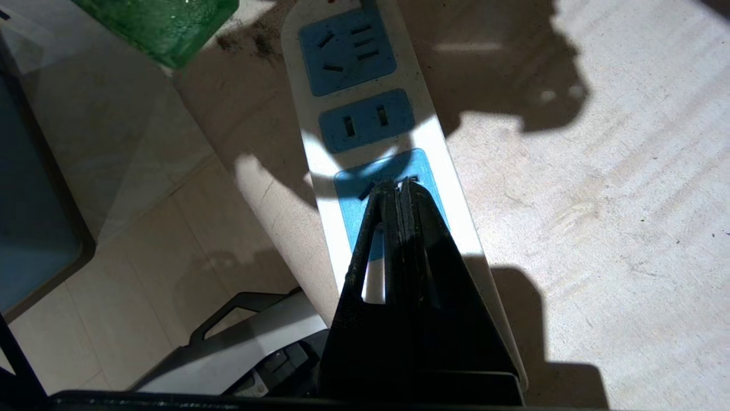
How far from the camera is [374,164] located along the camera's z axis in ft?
0.446

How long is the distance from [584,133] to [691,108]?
3.3 cm

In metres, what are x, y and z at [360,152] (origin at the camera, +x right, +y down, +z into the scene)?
(-0.003, -0.020, 0.137)

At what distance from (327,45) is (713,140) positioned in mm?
140

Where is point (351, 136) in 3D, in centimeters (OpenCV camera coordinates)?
(-0.6, -2.6, 13.8)

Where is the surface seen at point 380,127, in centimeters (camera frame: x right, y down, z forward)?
(0.5, -2.9, 13.6)

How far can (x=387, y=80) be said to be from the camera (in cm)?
13.6

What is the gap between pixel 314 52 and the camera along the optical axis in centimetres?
14.4

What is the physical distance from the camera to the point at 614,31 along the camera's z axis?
134mm

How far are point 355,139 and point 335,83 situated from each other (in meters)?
0.024

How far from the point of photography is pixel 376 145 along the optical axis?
0.446 ft

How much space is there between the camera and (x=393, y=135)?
5.30 inches

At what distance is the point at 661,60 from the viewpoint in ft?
0.424

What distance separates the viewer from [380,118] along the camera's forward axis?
0.137m

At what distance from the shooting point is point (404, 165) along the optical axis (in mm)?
133
